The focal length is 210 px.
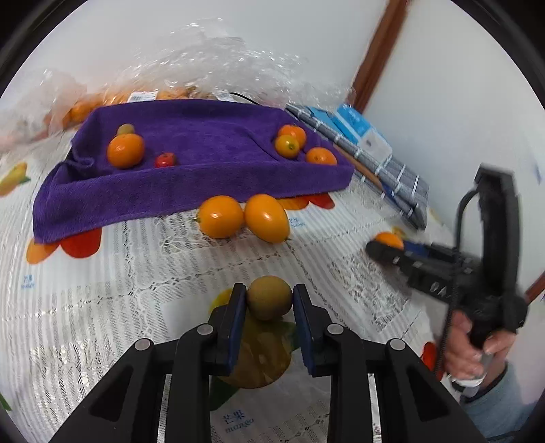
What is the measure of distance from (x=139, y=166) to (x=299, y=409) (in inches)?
9.35

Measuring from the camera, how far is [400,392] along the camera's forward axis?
0.135 ft

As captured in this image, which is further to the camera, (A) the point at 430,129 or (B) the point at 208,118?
(A) the point at 430,129

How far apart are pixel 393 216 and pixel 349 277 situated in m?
0.18

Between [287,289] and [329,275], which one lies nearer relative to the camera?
[287,289]

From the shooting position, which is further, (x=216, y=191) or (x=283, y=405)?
(x=216, y=191)

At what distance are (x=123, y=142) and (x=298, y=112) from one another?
0.972 ft

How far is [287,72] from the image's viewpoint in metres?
0.41

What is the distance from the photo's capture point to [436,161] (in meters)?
0.44

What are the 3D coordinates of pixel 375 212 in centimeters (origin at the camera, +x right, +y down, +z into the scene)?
(14.9, -3.3, 26.6)

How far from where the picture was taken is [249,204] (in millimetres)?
157

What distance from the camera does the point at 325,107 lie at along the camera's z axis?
19.64 inches

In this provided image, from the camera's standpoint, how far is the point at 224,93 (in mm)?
325

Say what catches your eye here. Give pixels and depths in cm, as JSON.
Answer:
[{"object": "small brownish-green round fruit", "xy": [269, 297], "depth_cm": 11.0}, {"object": "purple towel", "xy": [204, 143], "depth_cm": 23.5}]

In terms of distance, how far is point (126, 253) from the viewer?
12.0 cm

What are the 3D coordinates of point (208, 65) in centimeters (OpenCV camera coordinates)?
(-12.6, -35.6, 31.7)

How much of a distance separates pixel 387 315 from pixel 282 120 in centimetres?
33.5

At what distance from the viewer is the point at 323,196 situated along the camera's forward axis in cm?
24.5
